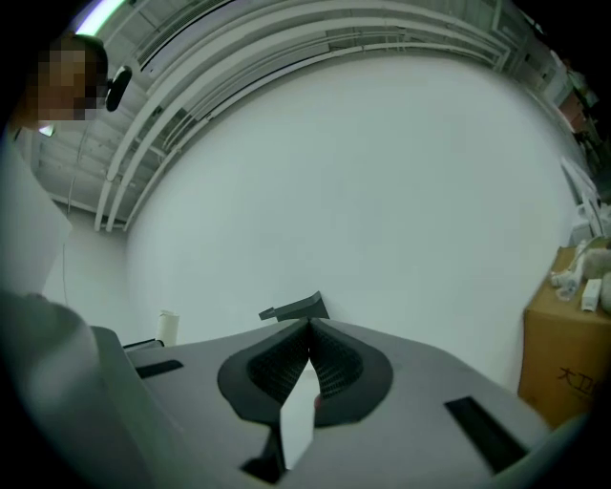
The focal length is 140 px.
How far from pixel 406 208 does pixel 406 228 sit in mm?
67

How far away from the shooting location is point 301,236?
0.48m

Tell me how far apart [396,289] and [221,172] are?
951 millimetres

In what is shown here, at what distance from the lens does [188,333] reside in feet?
1.91

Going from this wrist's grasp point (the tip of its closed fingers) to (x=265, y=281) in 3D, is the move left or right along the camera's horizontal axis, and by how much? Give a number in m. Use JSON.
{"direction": "left", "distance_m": 0.139}

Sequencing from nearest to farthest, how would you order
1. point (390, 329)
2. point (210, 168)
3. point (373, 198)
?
point (390, 329) → point (373, 198) → point (210, 168)

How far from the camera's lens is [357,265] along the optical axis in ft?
1.37

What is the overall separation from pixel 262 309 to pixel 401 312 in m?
0.46

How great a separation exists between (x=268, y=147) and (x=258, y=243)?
18.46 inches

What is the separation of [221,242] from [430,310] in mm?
822

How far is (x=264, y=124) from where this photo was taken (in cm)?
65.9

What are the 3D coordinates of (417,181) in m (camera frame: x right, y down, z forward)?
(0.380, -0.215, 0.401)

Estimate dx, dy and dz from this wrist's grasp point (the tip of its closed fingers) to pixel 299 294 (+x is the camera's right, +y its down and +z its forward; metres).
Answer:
(-0.019, 0.110, 0.346)

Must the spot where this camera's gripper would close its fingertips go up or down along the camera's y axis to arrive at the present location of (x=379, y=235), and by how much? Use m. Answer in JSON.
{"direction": "up", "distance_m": 0.080}

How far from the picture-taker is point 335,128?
52.6 centimetres

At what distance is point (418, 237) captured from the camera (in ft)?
1.24

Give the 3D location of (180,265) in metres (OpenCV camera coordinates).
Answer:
(-0.717, 0.123, 0.660)

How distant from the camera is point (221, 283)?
551mm

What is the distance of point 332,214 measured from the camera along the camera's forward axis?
465 mm

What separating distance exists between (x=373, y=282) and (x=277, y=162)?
59.6 centimetres

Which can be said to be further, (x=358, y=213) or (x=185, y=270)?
(x=185, y=270)

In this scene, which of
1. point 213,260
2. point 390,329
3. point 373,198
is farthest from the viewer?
point 213,260

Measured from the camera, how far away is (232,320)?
50.9 cm

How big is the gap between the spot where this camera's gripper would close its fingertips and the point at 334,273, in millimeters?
341

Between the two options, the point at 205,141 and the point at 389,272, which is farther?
the point at 205,141

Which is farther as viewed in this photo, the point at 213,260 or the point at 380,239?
the point at 213,260

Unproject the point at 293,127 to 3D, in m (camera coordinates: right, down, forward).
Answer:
(-0.067, -0.573, 0.591)
